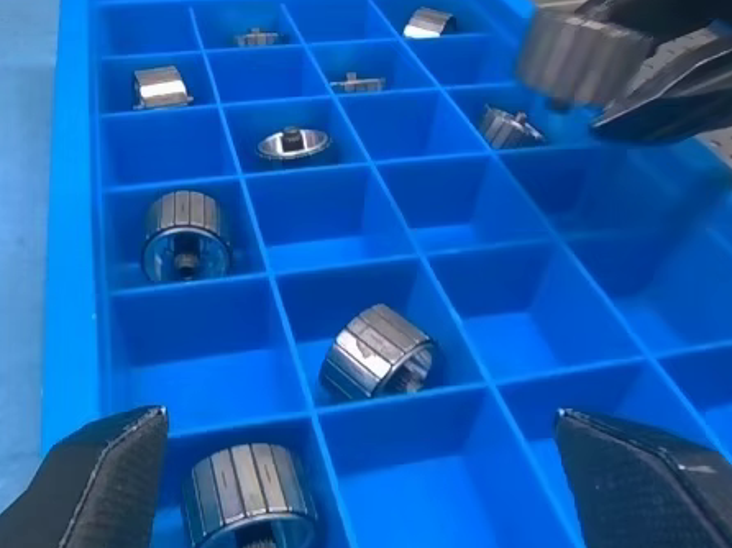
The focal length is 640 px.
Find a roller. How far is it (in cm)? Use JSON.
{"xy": [245, 506], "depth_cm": 15.8}
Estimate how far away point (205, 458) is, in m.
0.169
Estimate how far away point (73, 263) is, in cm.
18.4
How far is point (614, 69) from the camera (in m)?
0.186
